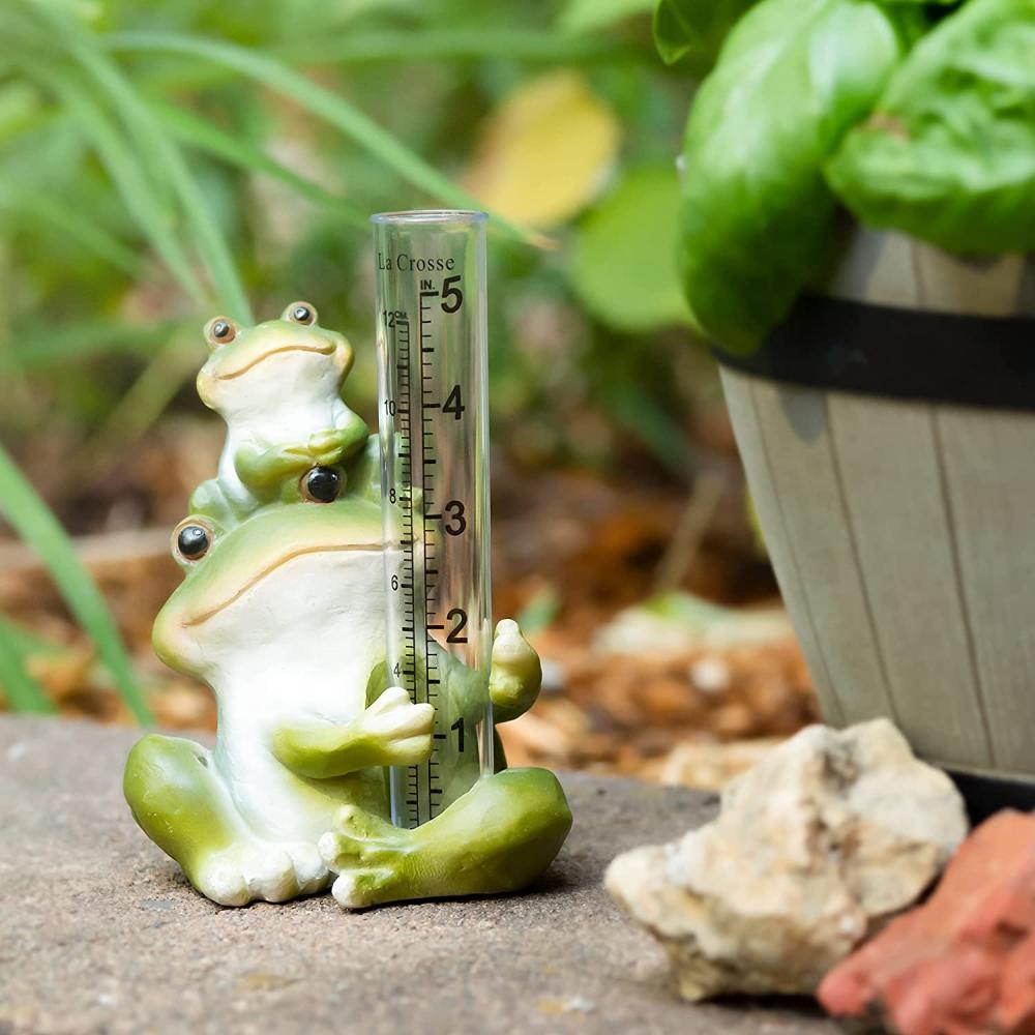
What distance is the white rock from the camera at? No need to be exact. Say it as you would aloud.
Answer:
forty-eight centimetres
Relative to the camera, is the point at x=792, y=152 farther off than the glass measuring tube @ x=438, y=493? Yes or no?
Answer:
no
What's the depth to the resin garden statue? No need to be exact. Say it as you would aloud.
Answer:
fifty-five centimetres
Could you estimate how far the point at x=469, y=265 is from the camera? No need to be exact. Say it as you would aloud.
Answer:
fifty-five centimetres
I want to know how far the point at x=185, y=765 is from the camera. No need to be exact. Say it as you would aloud.
Answer:
fifty-five centimetres
So how far away from us is the point at x=737, y=880 in this picture? No need to be exact. Say it as you would aloud.
Answer:
forty-eight centimetres
What is the Euclidean distance between the resin garden statue @ x=315, y=667 and the glass measuring tube @ x=438, y=493? No need to be exact. Say it as you would aloud.
Answer:
five centimetres
